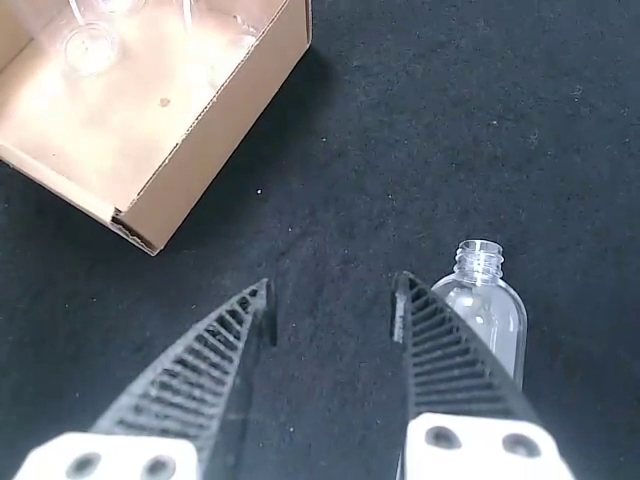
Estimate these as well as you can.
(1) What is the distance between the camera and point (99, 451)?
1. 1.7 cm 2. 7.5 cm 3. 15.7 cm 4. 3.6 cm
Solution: 2.
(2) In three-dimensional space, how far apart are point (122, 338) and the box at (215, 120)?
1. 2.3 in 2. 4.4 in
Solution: 2.
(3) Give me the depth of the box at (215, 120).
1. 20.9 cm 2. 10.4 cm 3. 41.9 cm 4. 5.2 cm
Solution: 1.
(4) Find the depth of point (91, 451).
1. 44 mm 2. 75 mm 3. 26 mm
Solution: 2.
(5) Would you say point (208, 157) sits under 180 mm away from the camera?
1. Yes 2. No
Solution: 2.
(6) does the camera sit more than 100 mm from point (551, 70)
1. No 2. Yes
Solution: 2.
